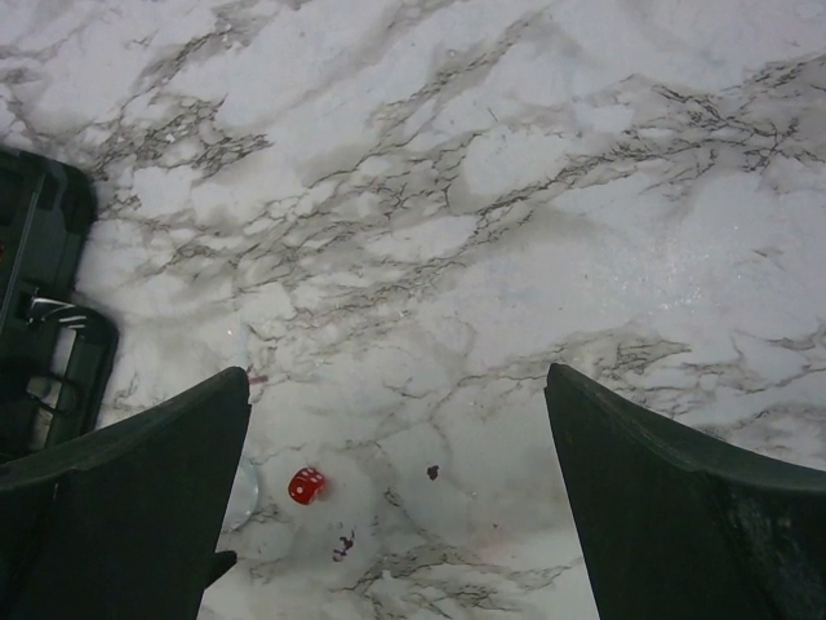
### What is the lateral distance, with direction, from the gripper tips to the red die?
6.6 centimetres to the left

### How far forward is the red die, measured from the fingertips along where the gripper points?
4.8 centimetres

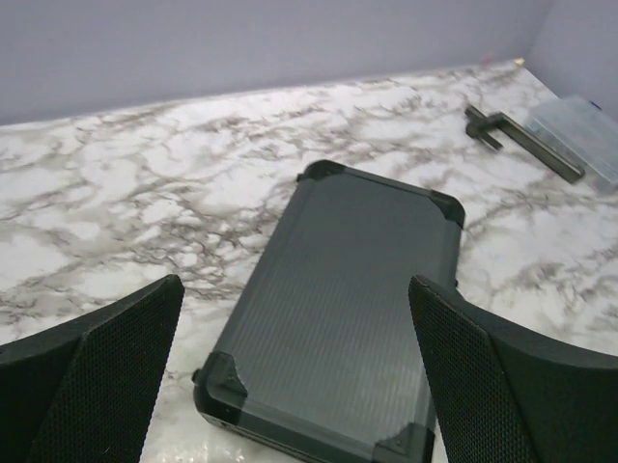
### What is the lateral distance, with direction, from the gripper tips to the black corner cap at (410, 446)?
8.6 centimetres to the right

